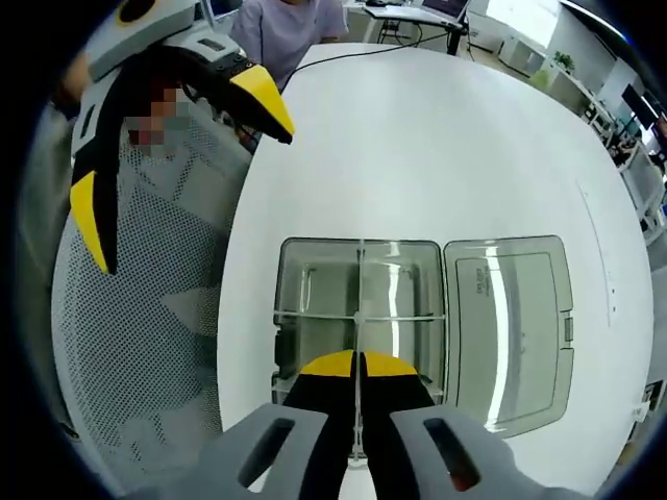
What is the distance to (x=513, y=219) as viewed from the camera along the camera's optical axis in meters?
0.21

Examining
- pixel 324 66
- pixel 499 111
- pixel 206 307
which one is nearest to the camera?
pixel 206 307

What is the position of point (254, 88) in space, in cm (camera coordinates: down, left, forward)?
(-7.8, 4.5, 7.4)

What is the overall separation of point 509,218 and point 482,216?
4.4 centimetres

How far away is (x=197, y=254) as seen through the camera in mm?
202

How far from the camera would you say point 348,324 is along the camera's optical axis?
0.18 metres

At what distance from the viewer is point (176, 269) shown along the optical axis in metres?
0.18

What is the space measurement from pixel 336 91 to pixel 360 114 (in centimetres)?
8.7

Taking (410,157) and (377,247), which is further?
(410,157)

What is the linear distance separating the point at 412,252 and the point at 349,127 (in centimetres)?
20.0

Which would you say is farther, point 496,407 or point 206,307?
point 206,307

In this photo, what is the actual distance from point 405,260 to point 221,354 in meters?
0.20

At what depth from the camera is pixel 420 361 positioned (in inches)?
6.44

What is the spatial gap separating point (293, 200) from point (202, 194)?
0.11 m

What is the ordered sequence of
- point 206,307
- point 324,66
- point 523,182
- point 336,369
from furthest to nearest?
point 324,66 → point 523,182 → point 206,307 → point 336,369

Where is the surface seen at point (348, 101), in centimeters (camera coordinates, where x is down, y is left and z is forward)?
(-23.8, 0.3, 28.5)

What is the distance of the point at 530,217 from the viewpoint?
0.708 ft

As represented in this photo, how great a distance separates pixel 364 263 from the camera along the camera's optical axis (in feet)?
0.65

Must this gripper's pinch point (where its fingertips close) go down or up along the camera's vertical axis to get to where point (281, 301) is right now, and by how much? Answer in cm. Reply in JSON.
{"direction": "up", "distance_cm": 2.2}

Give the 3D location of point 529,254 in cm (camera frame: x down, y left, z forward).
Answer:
(0.1, -15.2, 14.0)

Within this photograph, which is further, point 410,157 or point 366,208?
point 410,157

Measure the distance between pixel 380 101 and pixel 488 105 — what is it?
0.24 m

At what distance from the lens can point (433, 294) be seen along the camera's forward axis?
0.525 ft

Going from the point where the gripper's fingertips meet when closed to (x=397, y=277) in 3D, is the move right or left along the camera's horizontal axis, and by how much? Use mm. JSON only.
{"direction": "right", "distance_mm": 31}

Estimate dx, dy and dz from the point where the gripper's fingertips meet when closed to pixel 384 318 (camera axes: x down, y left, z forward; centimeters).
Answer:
(0.0, -1.8, 5.3)

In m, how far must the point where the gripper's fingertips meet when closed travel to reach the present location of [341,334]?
0.06

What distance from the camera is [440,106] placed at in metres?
0.28
